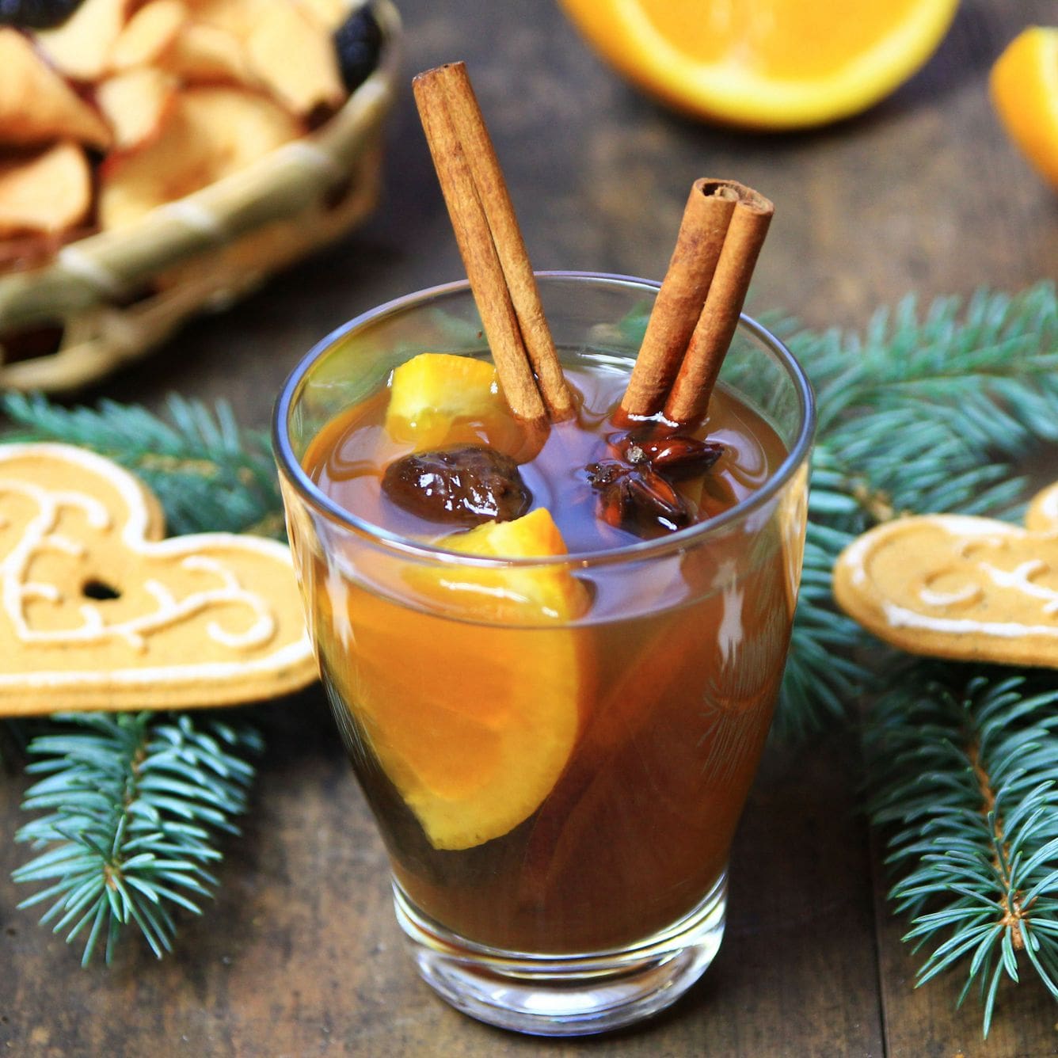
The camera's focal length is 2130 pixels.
[INFO] the clear glass tumbler at column 554, row 712 width across: 6 cm
[INFO] the clear glass tumbler at column 554, row 712 len: 11 cm
